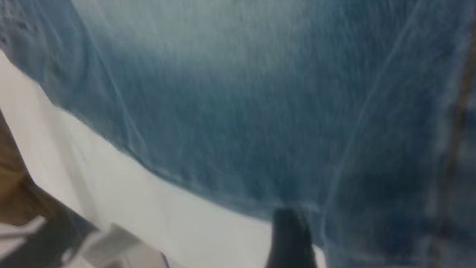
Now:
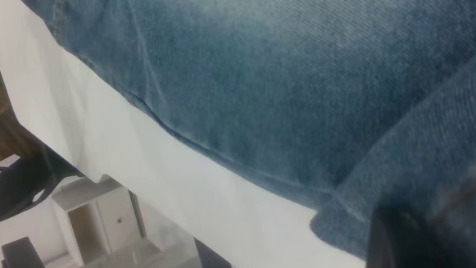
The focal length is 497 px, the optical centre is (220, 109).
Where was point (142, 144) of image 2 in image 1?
[136, 190]
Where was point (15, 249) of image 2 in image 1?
out of view
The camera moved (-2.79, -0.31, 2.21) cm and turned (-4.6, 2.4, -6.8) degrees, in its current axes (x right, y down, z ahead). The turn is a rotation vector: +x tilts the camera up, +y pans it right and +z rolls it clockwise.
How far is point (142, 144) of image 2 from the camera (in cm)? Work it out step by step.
In image 1: (136, 190)
Lens distortion: small
Corrected for the turn = (136, 190) rotated by (4.6, -2.4, 6.8) degrees = (109, 138)
Disparity in x = 109 - 142 = -33 px
Pixels from centre = 109 - 220 = -111 px
Depth = (focal length × move right - pixels from centre × move ahead) / disparity = (497 × (-2.79) - (-111) × 2.21) / (-33) = (-1386.63 - (-245.31)) / (-33) = -1141.32 / (-33) = 34.6 cm
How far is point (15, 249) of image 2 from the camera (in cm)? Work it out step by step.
In image 1: out of view, so can't triangulate
Depth ≈ 45.7 cm
